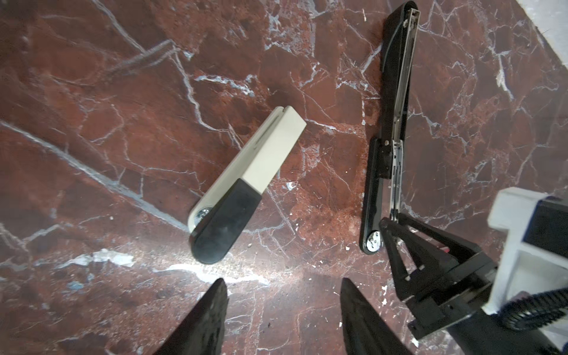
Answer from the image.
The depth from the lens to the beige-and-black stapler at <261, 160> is 16.8 cm.
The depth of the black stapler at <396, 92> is 23.1 cm.
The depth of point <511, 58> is 32.7 cm.
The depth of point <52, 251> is 17.1 cm.
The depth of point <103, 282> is 18.7 cm.
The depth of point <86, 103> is 16.3 cm.
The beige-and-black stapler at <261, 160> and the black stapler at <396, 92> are 18.1 cm apart.
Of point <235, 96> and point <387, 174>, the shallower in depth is point <235, 96>.
